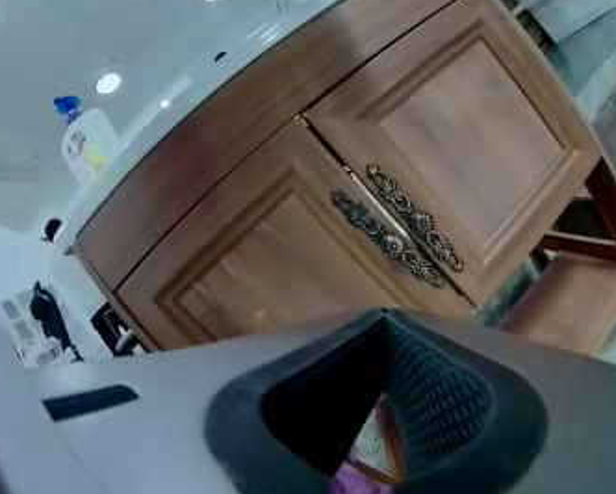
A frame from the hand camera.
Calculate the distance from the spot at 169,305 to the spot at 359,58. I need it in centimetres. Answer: about 31.9 cm
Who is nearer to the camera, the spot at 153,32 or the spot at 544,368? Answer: the spot at 544,368
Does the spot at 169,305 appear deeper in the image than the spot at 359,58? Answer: yes
